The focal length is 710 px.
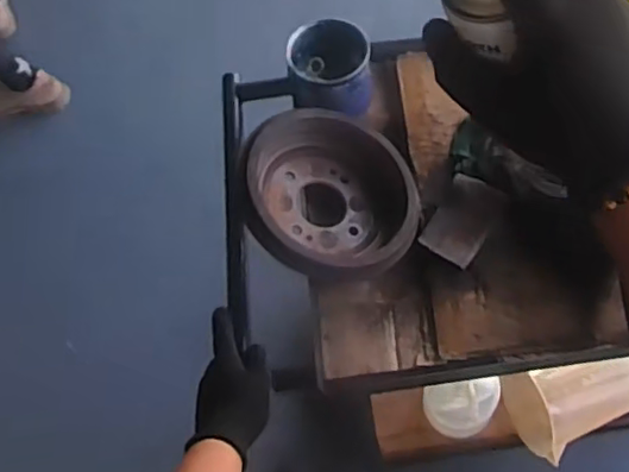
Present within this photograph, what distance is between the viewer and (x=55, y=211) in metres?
2.023

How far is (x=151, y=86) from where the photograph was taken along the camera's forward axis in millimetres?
2102

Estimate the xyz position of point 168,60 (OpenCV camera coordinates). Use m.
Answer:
(-0.409, -0.506, 2.115)

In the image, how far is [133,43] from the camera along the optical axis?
212.8 cm

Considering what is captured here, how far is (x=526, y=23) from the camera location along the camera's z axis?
0.321 m

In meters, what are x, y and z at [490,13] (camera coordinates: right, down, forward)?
(0.085, -0.108, 0.332)

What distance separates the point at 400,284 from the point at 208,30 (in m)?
1.513

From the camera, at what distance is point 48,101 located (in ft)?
6.617

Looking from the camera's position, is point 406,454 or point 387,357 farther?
point 406,454

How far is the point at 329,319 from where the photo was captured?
82.8 centimetres

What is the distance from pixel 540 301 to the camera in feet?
2.585

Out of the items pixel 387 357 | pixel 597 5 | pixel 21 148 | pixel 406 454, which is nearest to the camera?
pixel 597 5

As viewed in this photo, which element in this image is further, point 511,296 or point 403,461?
point 403,461

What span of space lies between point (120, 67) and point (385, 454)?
1315mm

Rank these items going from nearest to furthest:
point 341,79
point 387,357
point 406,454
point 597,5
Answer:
1. point 597,5
2. point 387,357
3. point 341,79
4. point 406,454

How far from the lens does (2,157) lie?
6.736 feet

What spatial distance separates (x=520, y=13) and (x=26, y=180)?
75.84 inches

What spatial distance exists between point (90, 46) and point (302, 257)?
1.554 meters

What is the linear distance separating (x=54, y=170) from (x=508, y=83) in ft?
6.229

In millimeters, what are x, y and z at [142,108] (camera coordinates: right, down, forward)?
(-474, -360, 2097)

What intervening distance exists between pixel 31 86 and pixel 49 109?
9.9cm

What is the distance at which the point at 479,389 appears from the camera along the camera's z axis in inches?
50.41

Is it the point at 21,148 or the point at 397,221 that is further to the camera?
the point at 21,148
